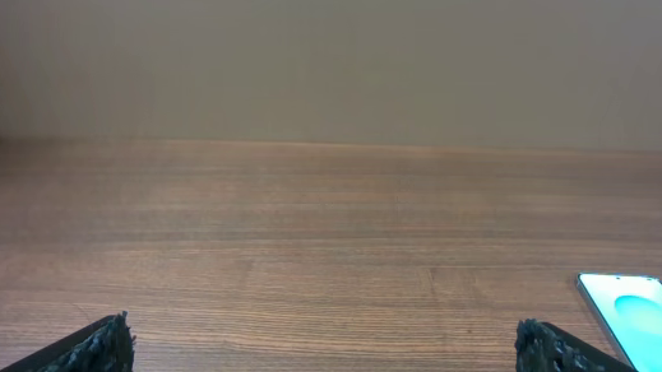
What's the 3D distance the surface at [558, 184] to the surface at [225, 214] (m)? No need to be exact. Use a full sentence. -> As the crow flies, the surface at [558, 184] to the surface at [225, 214] is 0.41 metres.
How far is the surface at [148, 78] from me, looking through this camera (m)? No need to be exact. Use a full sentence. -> Relative to the camera, the surface at [148, 78] sits at a depth of 0.60 metres.
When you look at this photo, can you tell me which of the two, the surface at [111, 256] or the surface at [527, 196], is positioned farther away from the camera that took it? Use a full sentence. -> Out of the surface at [111, 256] and the surface at [527, 196], the one further from the camera is the surface at [527, 196].
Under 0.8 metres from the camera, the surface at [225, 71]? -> Yes
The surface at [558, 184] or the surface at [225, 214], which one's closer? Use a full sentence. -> Of the surface at [225, 214] and the surface at [558, 184], the shallower in depth is the surface at [225, 214].
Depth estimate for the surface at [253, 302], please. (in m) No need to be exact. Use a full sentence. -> Looking through the camera, the surface at [253, 302] is about 0.34 metres away.
